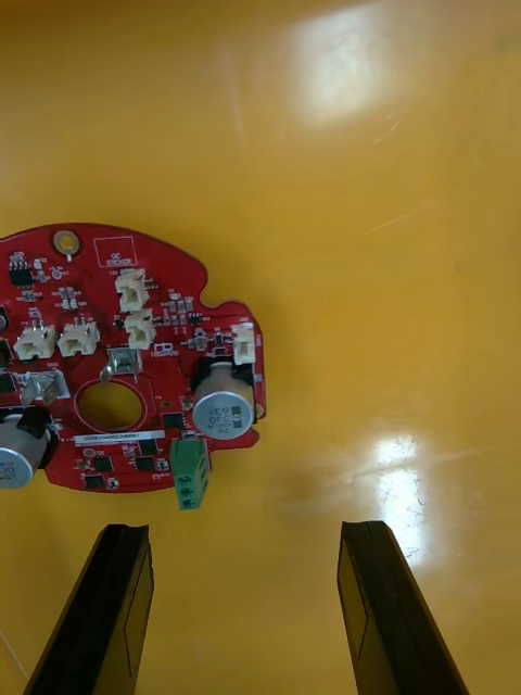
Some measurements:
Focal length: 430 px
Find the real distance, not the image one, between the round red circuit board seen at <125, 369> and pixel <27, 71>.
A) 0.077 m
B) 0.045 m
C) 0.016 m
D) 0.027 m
A) 0.077 m
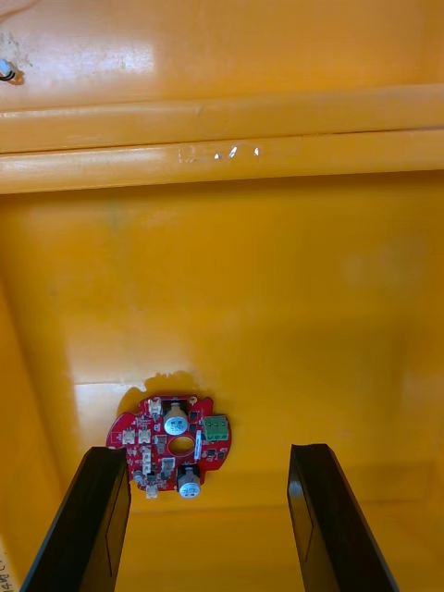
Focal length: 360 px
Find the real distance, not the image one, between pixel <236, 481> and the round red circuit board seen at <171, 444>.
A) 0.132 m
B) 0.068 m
B) 0.068 m
